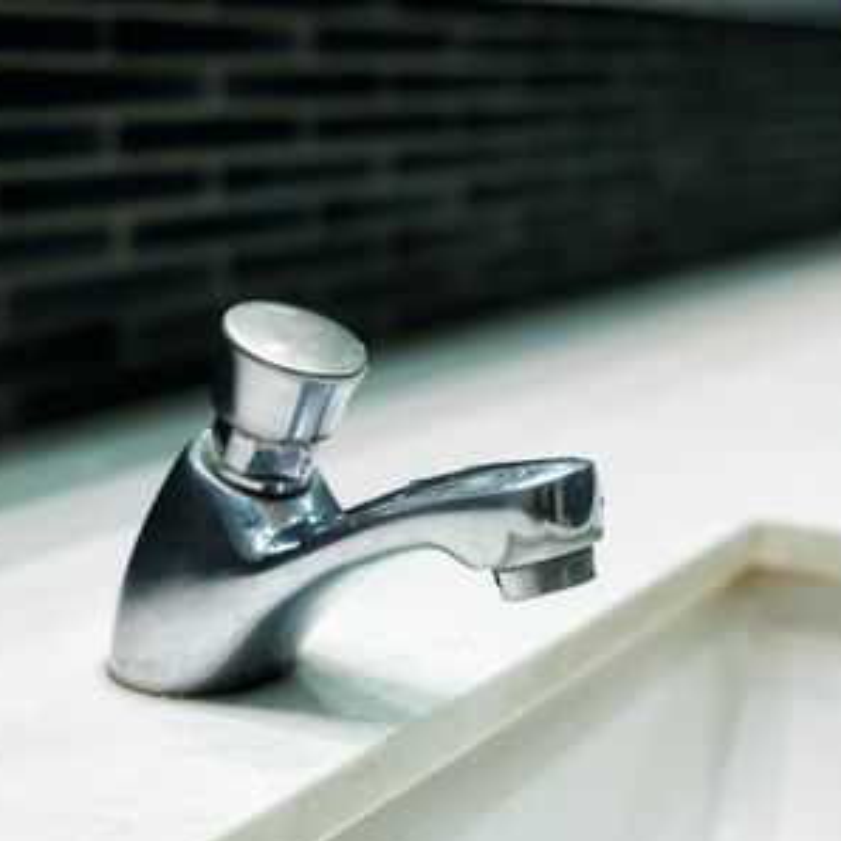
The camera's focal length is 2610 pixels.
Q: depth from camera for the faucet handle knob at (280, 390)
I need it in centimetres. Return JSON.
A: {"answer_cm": 69.9}
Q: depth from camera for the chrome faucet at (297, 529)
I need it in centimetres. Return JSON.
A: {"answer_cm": 72.0}
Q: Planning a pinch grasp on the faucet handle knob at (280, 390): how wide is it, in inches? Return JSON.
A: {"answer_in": 1.4}
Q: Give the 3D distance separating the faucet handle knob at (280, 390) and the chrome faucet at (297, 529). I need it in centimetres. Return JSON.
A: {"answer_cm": 4.3}
